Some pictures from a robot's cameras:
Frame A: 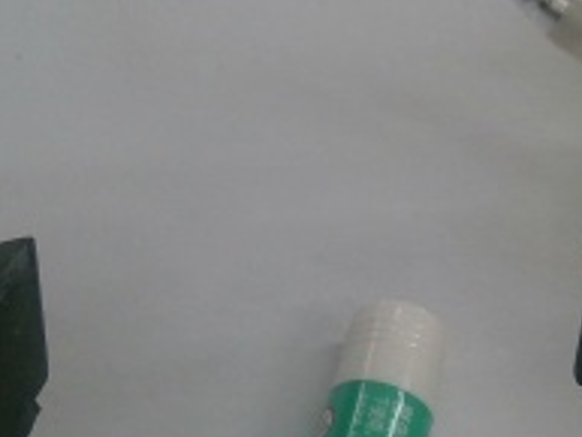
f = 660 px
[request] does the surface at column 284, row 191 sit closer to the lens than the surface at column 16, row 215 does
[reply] No.
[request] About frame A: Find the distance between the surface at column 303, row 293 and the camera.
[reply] 190 millimetres.
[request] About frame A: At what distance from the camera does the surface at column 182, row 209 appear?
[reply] 195 millimetres.
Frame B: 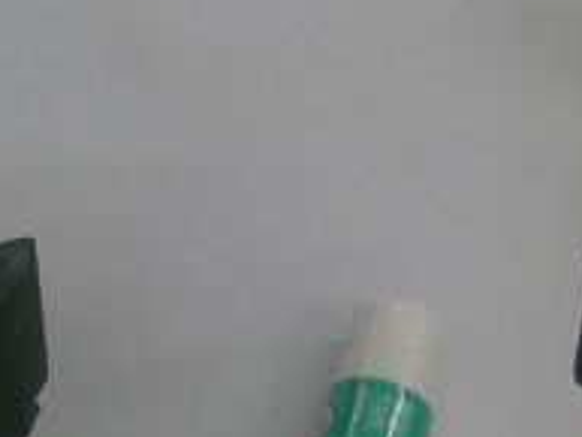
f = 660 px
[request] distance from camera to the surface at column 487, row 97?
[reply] 277 millimetres.
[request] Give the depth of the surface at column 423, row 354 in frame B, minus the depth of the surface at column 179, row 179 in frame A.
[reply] -41 millimetres.
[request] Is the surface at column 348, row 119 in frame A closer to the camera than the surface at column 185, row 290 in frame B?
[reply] No.
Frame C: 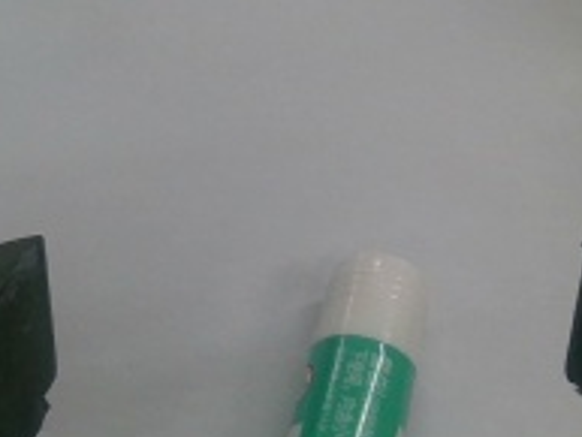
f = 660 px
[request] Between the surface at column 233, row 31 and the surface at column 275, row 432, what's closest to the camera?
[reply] The surface at column 275, row 432.
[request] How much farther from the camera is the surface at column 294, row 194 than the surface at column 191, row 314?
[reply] 33 millimetres.
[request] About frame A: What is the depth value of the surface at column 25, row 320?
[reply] 87 millimetres.
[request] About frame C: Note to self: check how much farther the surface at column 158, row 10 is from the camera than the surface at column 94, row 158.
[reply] 46 millimetres.
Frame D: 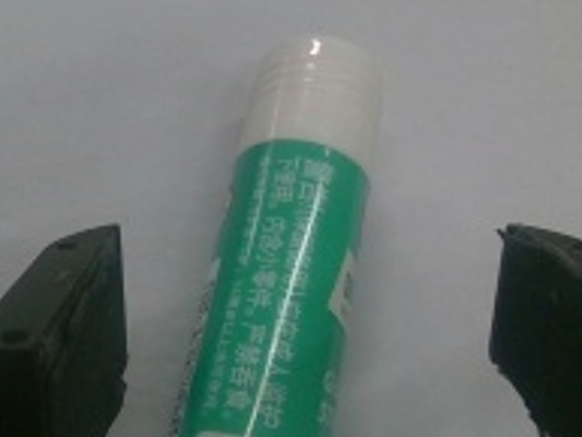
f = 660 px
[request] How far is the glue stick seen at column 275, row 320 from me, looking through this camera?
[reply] 96 millimetres.
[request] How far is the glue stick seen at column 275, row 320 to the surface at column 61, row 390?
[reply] 37 millimetres.
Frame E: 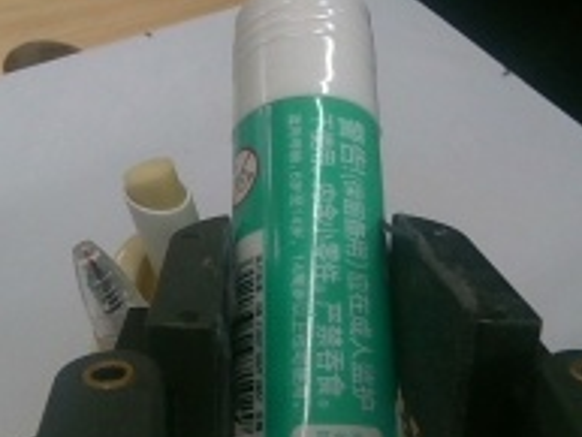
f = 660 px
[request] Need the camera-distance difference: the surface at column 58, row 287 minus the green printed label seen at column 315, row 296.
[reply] 157 millimetres.
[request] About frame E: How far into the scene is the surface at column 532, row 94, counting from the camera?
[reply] 434 millimetres.
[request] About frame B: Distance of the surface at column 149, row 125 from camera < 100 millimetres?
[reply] No.
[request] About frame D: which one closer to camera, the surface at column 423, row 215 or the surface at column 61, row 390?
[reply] The surface at column 61, row 390.
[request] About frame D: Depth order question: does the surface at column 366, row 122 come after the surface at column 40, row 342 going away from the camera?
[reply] Yes.
